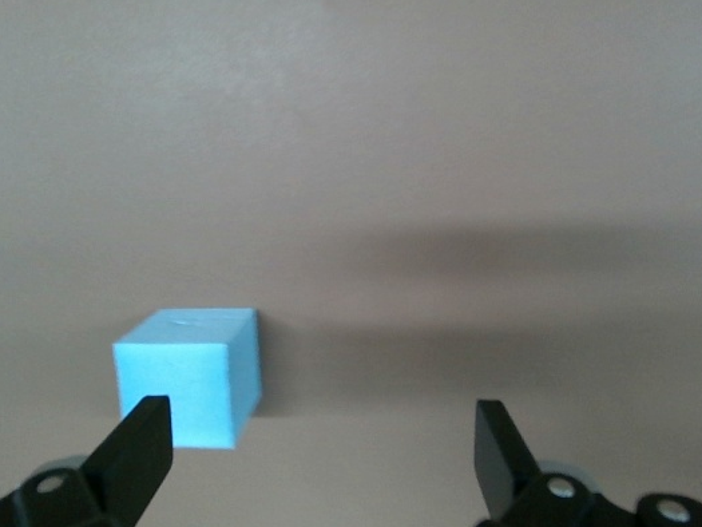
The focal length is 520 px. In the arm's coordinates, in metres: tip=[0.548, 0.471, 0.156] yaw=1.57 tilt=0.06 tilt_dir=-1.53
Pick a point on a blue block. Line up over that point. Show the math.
Blue block: at (193, 356)
Going straight down, the gripper lands at: (357, 288)
Offset right in the image ≈ -0.081 m
Offset up in the image ≈ -0.021 m
Image right, in the arm's axes = (cos(yaw), sin(yaw)) = (cos(1.57), sin(1.57)) = (0.001, 1.000)
Image up, in the arm's axes = (-sin(yaw), cos(yaw)) = (-1.000, 0.001)
Move = offset right × image right + offset up × image up = -0.081 × (0.001, 1.000) + (-0.021) × (-1.000, 0.001) = (0.021, -0.081) m
Goal = tip + move = (0.548, 0.471) + (0.021, -0.081) = (0.569, 0.390) m
Distance to move = √(0.021² + (-0.081)²) = 0.084 m
Lined up already (within 0.02 m)? 0.084 ≥ 0.02, so no
